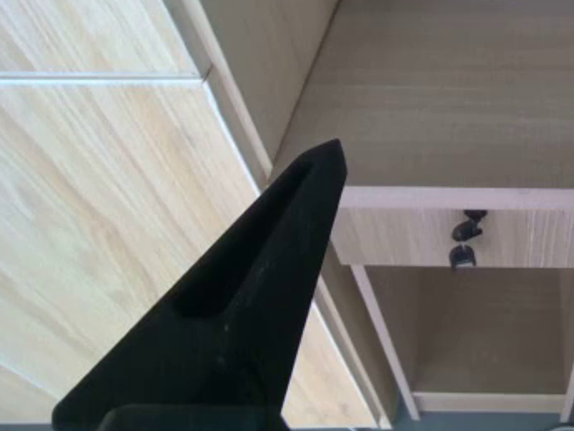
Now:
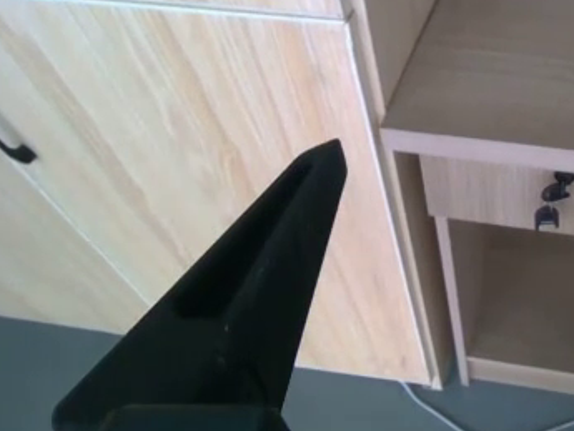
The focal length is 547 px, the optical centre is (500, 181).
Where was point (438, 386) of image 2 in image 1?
[387, 426]
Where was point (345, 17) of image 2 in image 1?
[202, 74]
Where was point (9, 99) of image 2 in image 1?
out of view
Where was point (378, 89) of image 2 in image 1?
[259, 143]
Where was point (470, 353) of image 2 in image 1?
[415, 389]
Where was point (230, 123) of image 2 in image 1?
[96, 197]
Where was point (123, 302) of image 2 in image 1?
[24, 393]
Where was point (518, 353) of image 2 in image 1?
[465, 381]
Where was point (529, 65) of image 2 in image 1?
[428, 97]
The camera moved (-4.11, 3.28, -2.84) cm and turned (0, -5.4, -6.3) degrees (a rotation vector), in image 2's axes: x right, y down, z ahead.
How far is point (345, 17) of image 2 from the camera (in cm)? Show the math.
Match in image 1: (202, 74)
Lens distortion: small
With the camera's turn undone = (202, 74) rotated by (0, 5.4, 6.3) degrees = (278, 51)
Parallax in x = 278 − 345 = -67 px
Pixels from centre = 278 − 500 = -222 px
Depth = (focal length × move right − pixels from centre × move ahead) / parallax = (547 × (-4.11) − (-222) × (-2.84)) / (-67) = (-2248.17 − 630.48) / (-67) = -2878.65 / (-67) = 43.0 cm
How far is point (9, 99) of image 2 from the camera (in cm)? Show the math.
Match in image 1: out of view, so can't triangulate
Estimated depth ≈ 55.5 cm
